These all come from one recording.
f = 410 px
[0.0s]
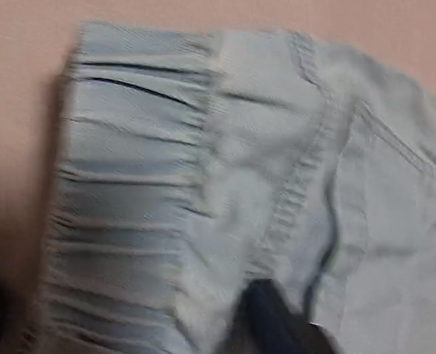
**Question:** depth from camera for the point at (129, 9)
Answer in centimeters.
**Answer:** 15.7 cm

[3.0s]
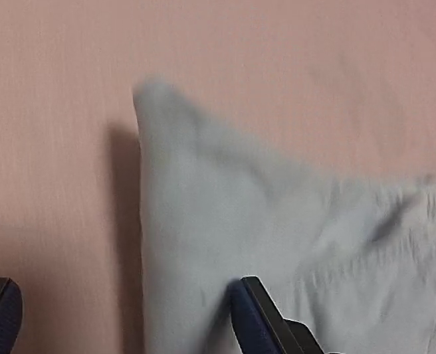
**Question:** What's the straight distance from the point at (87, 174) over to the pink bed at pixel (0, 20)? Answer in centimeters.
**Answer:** 10.4 cm

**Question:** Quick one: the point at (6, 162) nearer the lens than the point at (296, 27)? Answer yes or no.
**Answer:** yes

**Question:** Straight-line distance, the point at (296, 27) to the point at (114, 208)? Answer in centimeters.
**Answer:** 22.9 cm

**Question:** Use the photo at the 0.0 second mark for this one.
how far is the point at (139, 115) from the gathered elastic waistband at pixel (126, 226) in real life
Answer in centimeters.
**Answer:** 3.1 cm

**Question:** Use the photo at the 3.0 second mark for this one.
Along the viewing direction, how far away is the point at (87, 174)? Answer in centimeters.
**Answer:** 18.1 cm

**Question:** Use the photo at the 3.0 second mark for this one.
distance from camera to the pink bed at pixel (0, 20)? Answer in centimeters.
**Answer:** 18.9 cm

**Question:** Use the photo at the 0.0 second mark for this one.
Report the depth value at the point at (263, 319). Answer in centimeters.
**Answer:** 10.2 cm

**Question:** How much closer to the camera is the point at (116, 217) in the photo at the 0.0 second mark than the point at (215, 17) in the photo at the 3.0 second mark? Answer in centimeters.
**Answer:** 17.4 cm

